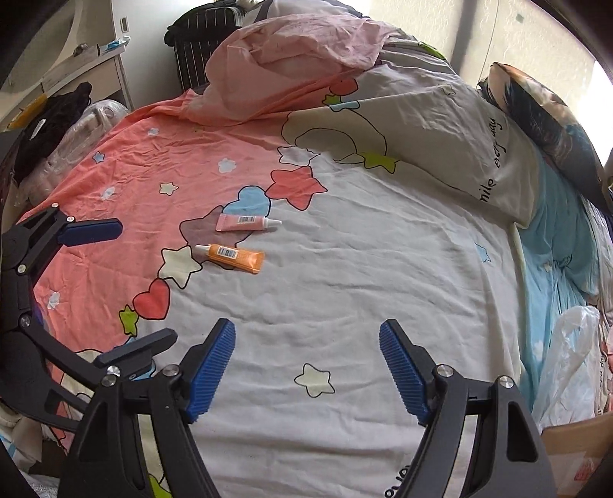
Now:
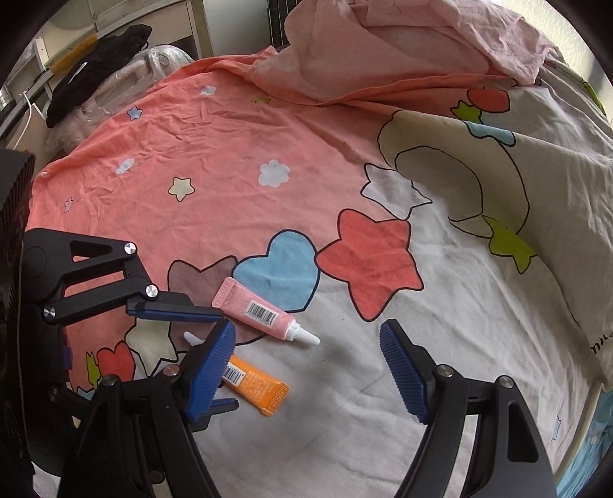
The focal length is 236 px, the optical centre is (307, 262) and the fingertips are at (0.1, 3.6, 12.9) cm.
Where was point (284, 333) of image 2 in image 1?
[262, 222]
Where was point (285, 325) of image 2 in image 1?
[261, 219]
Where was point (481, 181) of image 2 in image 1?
[351, 135]
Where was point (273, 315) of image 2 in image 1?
[253, 217]
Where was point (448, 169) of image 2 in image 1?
[328, 136]
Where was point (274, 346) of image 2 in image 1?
[258, 235]
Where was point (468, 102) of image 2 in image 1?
[331, 94]
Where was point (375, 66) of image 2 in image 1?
[271, 89]
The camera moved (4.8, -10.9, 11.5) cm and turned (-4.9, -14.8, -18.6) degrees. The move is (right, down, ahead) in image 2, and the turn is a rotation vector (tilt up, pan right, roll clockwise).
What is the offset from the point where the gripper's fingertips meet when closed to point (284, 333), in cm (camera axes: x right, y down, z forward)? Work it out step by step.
Same point in image 1: (262, 222)
Lens distortion: small
Corrected for the turn = (262, 222) rotated by (4.9, 14.8, 18.6) degrees = (341, 199)
Disparity in y = 199 - 333 = -134 px
Pixels from centre = 199 - 262 = -63 px
Depth = (focal length * move down - pixels from centre * move ahead) / disparity = (236 * (-10.9) - (-63) * 11.5) / (-134) = (-2572.4 - (-724.5)) / (-134) = -1847.9 / (-134) = 13.8 cm
Right of the camera: about -1.3 cm
Down from the camera: about 4.3 cm
Offset = (right, down, depth) - fingertips = (-1.3, 4.3, 13.8) - (0.1, 3.6, 12.9) = (-1.4, 0.7, 0.9) cm
Between the fingers? maybe
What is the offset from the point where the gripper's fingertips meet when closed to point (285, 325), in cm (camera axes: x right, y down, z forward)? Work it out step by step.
Same point in image 1: (261, 219)
Lens distortion: small
Corrected for the turn = (261, 219) rotated by (4.9, 14.8, 18.6) degrees = (341, 196)
Disparity in y = 196 - 325 = -129 px
Pixels from centre = 196 - 262 = -66 px
Depth = (focal length * move down - pixels from centre * move ahead) / disparity = (236 * (-10.9) - (-66) * 11.5) / (-129) = (-2572.4 - (-759)) / (-129) = -1813.4 / (-129) = 14.1 cm
Right of the camera: about -1.3 cm
Down from the camera: about 3.9 cm
Offset = (right, down, depth) - fingertips = (-1.3, 3.9, 14.1) - (0.1, 3.6, 12.9) = (-1.4, 0.3, 1.2) cm
Between the fingers? maybe
